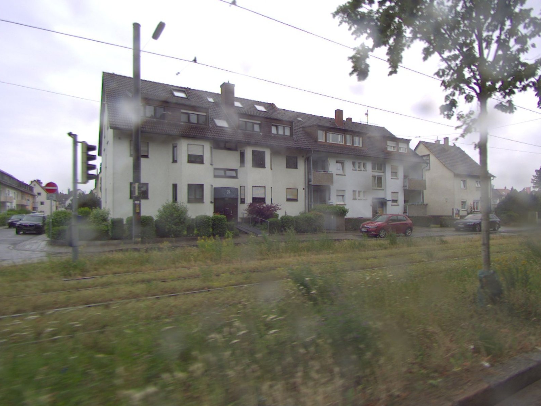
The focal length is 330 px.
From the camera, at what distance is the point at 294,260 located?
9367 mm

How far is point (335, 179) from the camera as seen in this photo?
31.8 m

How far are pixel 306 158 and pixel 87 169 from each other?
22447 mm

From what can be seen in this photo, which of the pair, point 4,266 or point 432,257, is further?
point 432,257

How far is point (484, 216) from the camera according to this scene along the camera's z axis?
4.54 metres

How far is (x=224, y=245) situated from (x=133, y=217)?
7.68 metres

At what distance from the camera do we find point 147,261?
9.40 metres

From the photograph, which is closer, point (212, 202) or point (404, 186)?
point (212, 202)

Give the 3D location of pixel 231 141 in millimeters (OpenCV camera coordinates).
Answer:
(-3179, -4809, 27110)

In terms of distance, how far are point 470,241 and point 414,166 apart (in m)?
25.9

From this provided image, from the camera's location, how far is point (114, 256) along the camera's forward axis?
1014 cm

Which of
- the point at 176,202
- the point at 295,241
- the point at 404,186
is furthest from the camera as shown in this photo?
the point at 404,186

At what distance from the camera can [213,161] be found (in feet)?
83.1

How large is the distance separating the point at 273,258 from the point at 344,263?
215cm

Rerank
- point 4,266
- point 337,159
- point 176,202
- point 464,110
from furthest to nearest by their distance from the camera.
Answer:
1. point 337,159
2. point 176,202
3. point 4,266
4. point 464,110

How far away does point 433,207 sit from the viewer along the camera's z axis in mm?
43569

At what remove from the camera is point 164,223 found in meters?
19.5

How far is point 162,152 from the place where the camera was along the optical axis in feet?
77.6

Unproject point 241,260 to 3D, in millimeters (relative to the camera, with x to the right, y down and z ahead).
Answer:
(-817, 1560, 9352)

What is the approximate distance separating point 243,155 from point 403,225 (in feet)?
41.8

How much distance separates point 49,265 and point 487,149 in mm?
9872

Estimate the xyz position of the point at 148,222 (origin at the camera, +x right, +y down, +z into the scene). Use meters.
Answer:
(-6.73, 1.00, 18.31)
